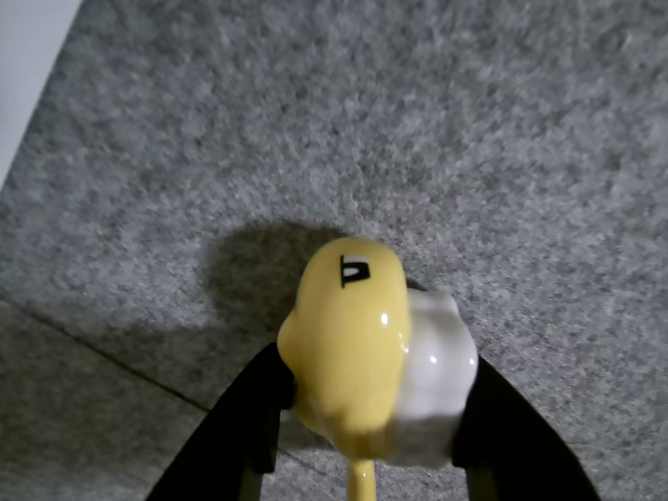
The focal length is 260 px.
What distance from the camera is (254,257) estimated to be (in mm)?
123

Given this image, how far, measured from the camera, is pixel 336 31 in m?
0.098

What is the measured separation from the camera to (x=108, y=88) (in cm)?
10.4

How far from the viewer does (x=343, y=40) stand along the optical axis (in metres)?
0.099

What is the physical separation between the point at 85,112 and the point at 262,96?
2.97 inches

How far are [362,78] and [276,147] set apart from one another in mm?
44

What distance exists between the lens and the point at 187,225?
0.389 feet

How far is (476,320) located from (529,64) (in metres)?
0.114

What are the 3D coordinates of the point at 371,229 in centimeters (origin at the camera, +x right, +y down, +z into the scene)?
(2.0, -1.0, 11.8)

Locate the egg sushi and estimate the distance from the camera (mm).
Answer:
(360, 350), 74 mm

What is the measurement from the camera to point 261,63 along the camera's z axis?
10.1 centimetres

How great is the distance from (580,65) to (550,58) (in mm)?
13

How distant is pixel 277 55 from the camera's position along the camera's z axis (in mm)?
101

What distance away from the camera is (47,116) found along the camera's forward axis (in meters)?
0.107

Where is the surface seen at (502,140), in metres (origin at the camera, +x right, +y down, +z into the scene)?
(0.074, -0.046, 0.108)
